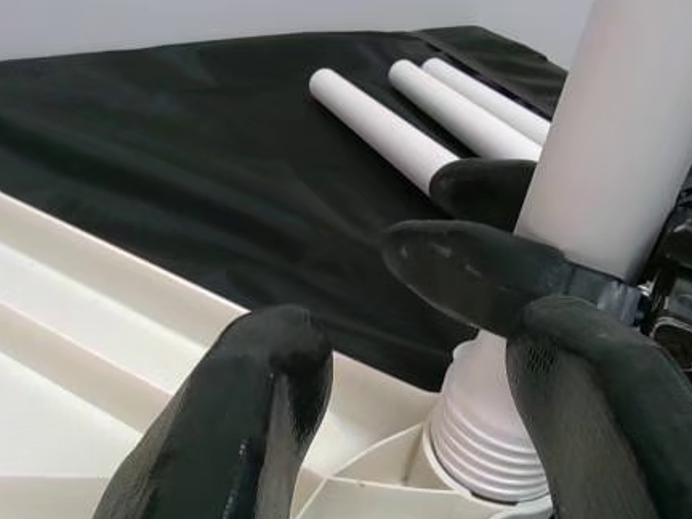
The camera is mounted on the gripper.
Guess how far the spot at (100, 220) is from the lens.
34.8 cm
Quick one: depth of the spot at (300, 156)?
43.9 cm
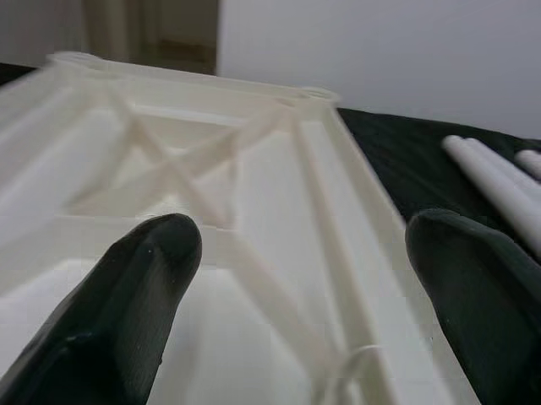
Guess how far the spot at (139, 289) is from the lens.
6.3 cm
Quick one: depth of the spot at (140, 234)?
7.8 cm
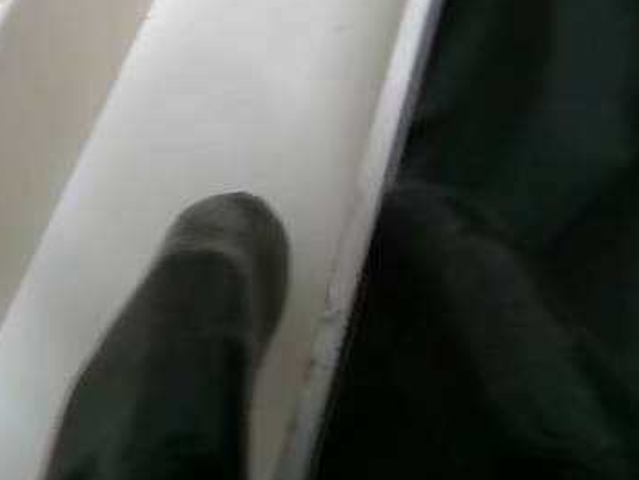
Guess how far the spot at (298, 22) is from the lens.
14.9 cm
Quick one: depth of the spot at (612, 95)?
12.5 cm
